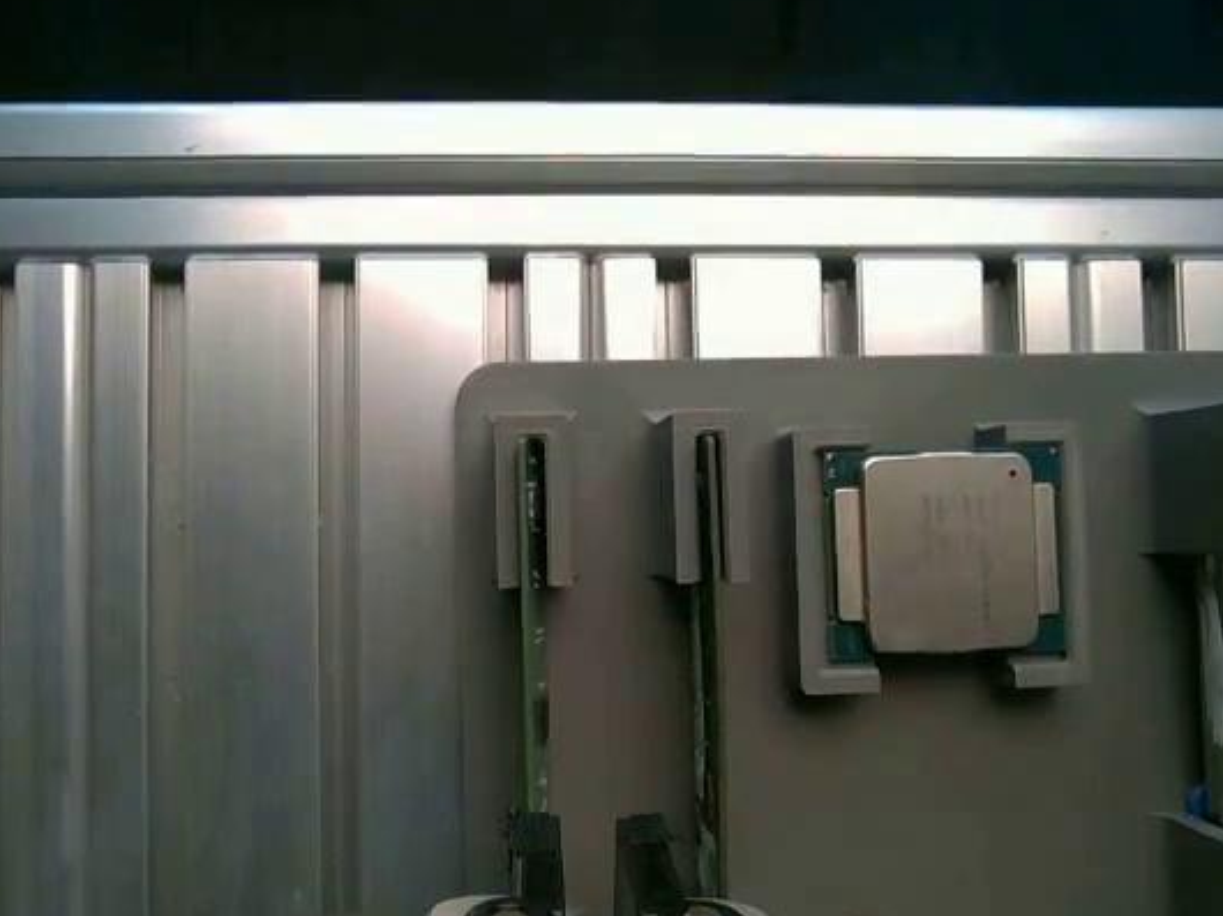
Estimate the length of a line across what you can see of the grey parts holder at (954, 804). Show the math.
Actual size ~ 16.9 cm
Edges: (465, 697), (1194, 686)
Size in the image = sqrt((1194 - 465)**2 + (697 - 686)**2) = 729 px
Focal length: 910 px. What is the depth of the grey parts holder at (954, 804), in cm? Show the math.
Depth = focal length * actual size / size in the image = 910 * 16.9 / 729 = 21.1 cm
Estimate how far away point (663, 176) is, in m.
0.220
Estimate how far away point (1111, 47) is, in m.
1.121
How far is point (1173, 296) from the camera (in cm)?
22.2
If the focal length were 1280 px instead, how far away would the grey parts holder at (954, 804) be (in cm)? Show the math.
Depth = focal length * actual size / size in the image = 1280 * 16.9 / 729 = 29.7 cm
